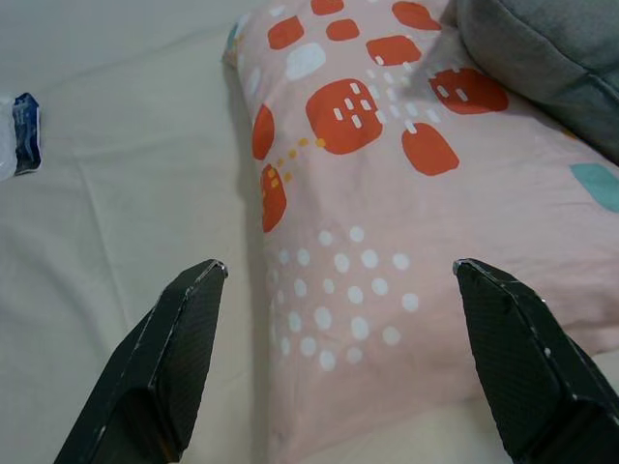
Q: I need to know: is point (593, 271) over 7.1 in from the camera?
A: Yep.
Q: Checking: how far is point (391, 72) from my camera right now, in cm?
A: ~39.0 cm.
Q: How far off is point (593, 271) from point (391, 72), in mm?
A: ~249 mm.
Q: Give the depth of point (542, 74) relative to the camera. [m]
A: ~0.311 m.
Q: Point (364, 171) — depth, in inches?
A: ~12.9 in.
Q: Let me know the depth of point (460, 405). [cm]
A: ~33.7 cm.
